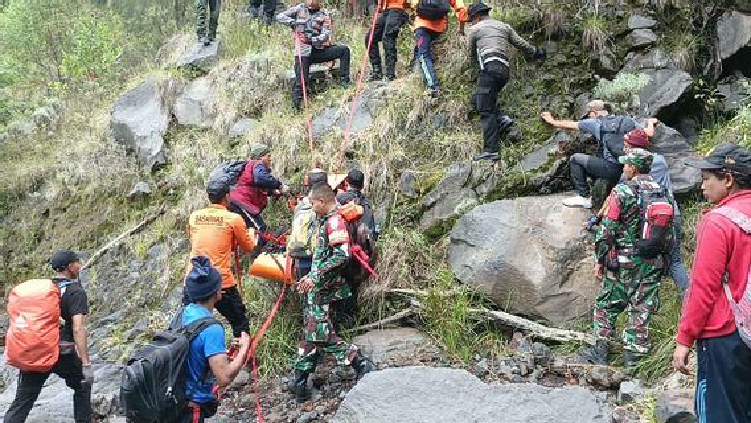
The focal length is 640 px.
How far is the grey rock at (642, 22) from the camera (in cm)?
841.4
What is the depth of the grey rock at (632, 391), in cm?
507.0
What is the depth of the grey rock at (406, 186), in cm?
809.4
